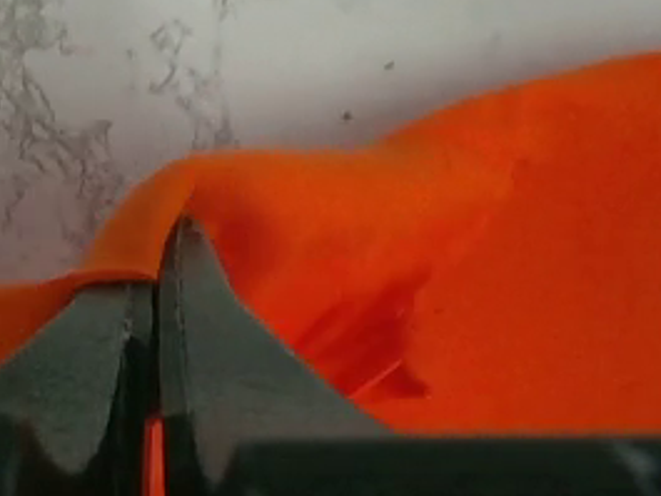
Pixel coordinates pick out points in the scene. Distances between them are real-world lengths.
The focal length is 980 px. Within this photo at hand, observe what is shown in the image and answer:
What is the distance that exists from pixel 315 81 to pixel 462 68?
0.05 m

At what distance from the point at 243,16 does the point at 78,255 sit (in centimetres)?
8.5

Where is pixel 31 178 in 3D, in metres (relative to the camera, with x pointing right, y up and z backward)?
(-0.078, 0.018, -0.246)

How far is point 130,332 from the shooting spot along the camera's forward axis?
0.326 ft

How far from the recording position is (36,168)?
0.809 feet

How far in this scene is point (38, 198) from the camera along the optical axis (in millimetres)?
246

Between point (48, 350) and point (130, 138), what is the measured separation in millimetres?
173

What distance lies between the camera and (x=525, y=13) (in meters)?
0.33

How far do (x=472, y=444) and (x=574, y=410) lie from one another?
27.9 centimetres

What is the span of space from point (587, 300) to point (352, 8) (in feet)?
0.37

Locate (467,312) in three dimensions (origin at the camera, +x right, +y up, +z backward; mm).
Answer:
(38, -18, -297)

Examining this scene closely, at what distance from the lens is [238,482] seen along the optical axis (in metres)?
0.04

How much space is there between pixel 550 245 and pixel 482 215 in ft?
0.08

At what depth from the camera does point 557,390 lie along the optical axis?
0.997 ft

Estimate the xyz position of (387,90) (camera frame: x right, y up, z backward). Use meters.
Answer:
(0.017, 0.048, -0.298)

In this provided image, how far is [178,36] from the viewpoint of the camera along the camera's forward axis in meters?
0.27

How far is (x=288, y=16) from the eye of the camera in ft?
0.94

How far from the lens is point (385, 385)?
0.28m
